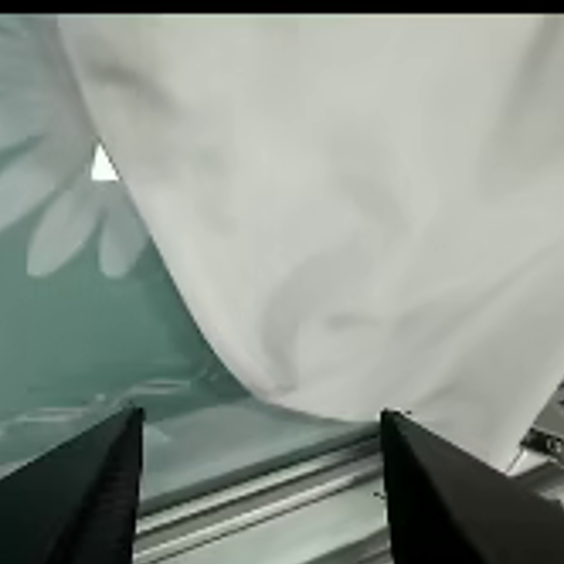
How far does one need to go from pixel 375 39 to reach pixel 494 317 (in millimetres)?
178

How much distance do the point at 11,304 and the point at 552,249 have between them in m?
0.228

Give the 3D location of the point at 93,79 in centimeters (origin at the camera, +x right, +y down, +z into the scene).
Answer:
(-4.1, -4.4, 17.9)

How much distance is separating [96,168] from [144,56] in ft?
0.099

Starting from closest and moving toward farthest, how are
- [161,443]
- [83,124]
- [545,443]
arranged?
1. [83,124]
2. [161,443]
3. [545,443]

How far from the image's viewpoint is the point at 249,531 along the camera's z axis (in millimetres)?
373

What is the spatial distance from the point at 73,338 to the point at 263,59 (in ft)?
0.304

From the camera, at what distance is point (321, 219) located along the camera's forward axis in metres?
0.251

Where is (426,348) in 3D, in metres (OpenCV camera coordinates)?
(0.061, 0.028, 0.344)

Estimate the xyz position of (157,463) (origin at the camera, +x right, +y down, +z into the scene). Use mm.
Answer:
(-45, 66, 294)

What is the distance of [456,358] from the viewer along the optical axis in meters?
0.367

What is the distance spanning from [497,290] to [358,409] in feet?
0.253

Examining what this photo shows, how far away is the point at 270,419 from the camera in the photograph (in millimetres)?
317

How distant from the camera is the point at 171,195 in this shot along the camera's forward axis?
21.2 centimetres

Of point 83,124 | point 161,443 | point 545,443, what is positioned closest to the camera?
point 83,124

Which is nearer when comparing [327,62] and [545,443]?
[327,62]

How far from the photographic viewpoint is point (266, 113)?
0.211m

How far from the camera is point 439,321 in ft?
1.100

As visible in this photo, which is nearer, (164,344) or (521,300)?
(164,344)

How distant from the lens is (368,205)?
0.851 feet

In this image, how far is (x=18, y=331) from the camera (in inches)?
8.49

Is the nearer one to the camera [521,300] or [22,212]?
[22,212]

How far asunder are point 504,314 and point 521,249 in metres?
0.042
